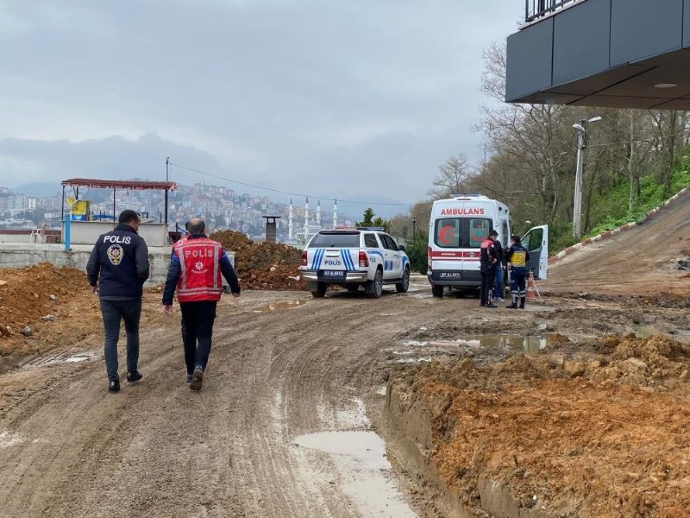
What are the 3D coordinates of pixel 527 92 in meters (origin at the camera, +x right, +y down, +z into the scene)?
(3.02, -2.75, 11.02)

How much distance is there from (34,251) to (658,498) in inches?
728

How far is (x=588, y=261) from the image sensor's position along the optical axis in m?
30.0

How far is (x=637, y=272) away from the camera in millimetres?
26281

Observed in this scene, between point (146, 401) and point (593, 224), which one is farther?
point (593, 224)

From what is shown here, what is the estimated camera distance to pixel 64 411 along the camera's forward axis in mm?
6312

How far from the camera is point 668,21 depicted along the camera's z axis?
841cm

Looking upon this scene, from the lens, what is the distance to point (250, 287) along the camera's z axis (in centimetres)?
2127

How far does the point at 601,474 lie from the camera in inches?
142

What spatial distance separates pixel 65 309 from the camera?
41.8 feet

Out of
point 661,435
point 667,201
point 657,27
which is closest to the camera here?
point 661,435

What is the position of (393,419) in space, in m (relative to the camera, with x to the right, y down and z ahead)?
(0.45, 1.47, 6.13)

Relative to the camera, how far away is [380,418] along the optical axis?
6.39 meters

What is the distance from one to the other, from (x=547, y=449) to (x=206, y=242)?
14.4ft

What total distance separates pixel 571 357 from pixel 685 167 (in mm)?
39329

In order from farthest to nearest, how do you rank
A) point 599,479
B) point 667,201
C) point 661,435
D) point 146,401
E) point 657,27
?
point 667,201, point 657,27, point 146,401, point 661,435, point 599,479

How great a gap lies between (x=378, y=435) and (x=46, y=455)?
2709mm

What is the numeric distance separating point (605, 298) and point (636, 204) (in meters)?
26.3

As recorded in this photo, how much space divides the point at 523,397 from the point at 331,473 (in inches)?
71.7

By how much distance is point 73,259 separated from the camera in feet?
60.5

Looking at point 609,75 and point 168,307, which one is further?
point 609,75

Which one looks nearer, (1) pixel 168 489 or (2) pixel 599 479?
(2) pixel 599 479

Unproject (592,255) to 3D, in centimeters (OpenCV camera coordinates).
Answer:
(1164, -18, 3123)
